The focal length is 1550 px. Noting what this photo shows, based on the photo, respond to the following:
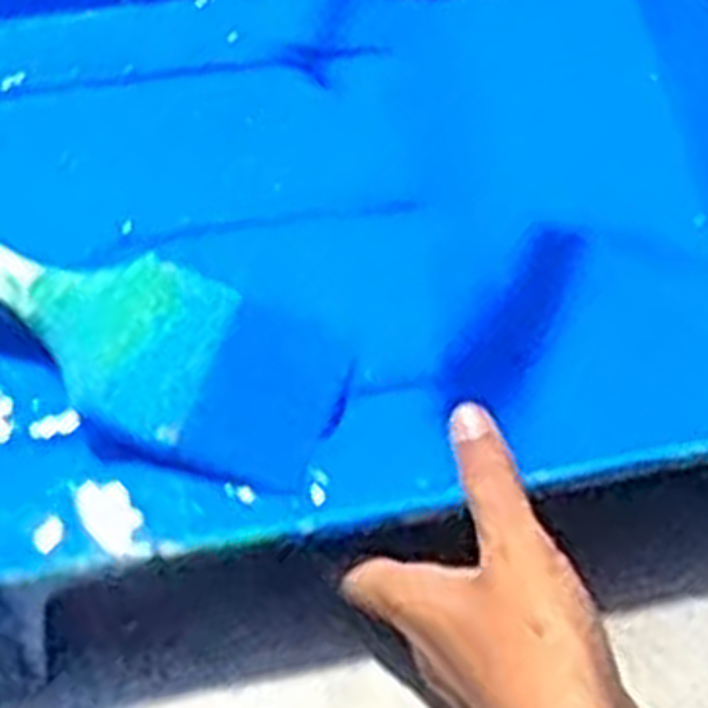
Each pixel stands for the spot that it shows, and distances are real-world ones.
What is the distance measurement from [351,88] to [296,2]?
4.6 cm

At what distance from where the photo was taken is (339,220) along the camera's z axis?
0.615m

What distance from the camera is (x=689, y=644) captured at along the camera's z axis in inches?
21.32

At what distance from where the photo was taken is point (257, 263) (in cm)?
59.7

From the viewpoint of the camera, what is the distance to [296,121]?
0.636 meters

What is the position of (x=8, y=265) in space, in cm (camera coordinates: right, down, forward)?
(-12.5, -3.2, 56.6)

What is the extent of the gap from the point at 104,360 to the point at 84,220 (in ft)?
0.263

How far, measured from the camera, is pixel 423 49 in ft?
2.170

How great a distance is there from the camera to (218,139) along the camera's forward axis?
635mm

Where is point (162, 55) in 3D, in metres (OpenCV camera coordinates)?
(-0.081, -0.126, 0.652)

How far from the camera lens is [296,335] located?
0.585 m

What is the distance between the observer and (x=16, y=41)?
65.5 cm

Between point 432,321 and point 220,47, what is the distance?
0.155 meters

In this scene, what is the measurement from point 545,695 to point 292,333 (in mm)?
192

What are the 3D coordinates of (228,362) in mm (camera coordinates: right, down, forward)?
(-46, 3, 572)

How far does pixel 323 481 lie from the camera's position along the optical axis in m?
0.556

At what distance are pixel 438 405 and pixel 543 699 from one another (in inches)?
6.21
